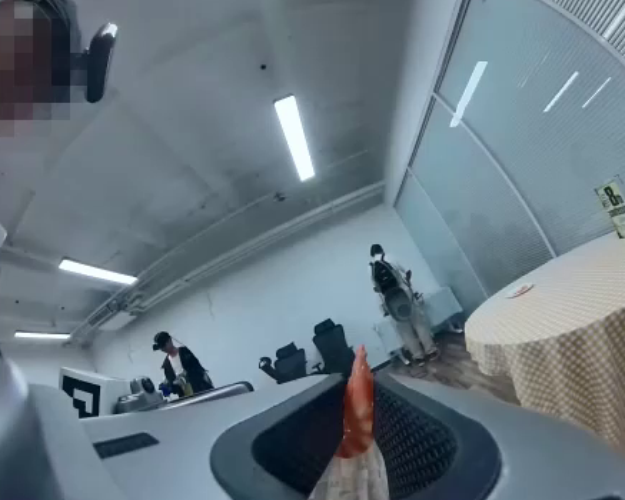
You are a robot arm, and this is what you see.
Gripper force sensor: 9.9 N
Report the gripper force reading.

The gripper force reading is 9.9 N.

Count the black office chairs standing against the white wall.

There are two black office chairs against the wall.

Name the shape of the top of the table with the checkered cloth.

Round, with a curved edge

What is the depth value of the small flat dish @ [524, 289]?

71 centimetres

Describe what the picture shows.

A tilted wide-angle view of an indoor room shows a pointed orange-red object in front of a grey and black device, with people, office chairs, a cloth-covered table and a frosted glass partition beyond.

